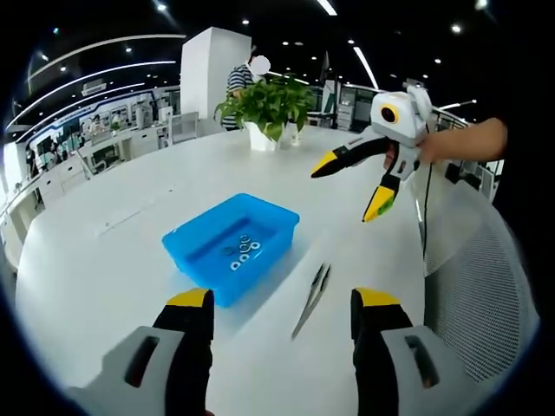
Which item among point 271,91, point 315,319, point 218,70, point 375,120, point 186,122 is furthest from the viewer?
point 218,70

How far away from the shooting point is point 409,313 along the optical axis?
0.567 feet

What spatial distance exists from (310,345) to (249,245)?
0.570 feet

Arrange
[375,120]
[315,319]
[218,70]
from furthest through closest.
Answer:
[218,70] > [375,120] > [315,319]

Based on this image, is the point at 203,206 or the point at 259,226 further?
the point at 203,206

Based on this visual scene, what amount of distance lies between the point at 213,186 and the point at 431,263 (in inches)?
21.49

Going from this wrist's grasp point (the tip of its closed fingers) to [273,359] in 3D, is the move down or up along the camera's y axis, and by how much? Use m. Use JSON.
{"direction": "down", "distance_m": 0.095}

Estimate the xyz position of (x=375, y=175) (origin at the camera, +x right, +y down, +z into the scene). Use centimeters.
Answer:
(34.6, -12.2, 60.7)

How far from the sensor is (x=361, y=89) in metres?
4.728

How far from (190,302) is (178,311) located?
0.037 ft

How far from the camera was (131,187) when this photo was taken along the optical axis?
0.433 metres

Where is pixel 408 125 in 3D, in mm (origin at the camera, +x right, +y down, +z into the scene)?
(156, -103, 169)

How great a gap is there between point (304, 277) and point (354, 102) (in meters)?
6.538

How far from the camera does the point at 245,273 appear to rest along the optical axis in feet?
0.638

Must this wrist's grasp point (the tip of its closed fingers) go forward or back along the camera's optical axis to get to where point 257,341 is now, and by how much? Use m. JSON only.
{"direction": "forward", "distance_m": 0.041}

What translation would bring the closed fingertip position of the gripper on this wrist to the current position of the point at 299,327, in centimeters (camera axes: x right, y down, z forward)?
(1.7, 7.4, 5.8)

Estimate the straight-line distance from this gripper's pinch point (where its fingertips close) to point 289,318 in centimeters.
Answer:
9.6

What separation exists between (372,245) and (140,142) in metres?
2.639

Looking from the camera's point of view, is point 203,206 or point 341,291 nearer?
point 341,291

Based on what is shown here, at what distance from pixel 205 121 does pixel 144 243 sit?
302.9 cm

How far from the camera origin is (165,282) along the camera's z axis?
0.203 meters

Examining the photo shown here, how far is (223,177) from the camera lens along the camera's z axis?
50.3 centimetres

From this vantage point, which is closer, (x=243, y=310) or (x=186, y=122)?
(x=243, y=310)

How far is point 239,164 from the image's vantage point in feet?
1.971

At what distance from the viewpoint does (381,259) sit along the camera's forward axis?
0.865 ft

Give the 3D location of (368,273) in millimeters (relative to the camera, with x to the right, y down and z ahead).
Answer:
(130, 97, 240)

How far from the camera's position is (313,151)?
2.651ft
